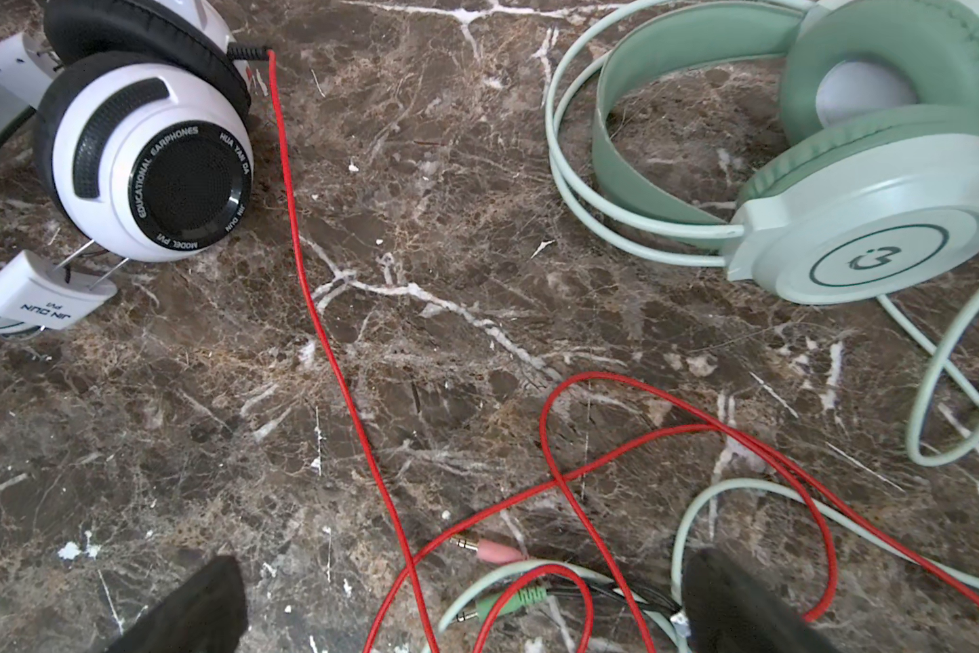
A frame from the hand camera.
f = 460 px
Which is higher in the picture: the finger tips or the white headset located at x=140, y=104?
The white headset located at x=140, y=104
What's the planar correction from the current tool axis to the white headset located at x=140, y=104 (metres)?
0.153 metres left, 0.074 metres up
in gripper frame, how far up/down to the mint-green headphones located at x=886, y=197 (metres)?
0.045 metres up
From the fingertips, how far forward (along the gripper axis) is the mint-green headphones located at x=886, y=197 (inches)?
About 4.7 inches
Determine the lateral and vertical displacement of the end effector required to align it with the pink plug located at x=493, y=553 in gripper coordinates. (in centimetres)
1.4 centimetres right, 10.8 centimetres down
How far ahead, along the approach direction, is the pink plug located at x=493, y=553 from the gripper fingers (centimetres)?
About 8.6 centimetres
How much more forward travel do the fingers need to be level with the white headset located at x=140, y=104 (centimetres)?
About 17.6 centimetres
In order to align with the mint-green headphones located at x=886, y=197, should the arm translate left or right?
Right
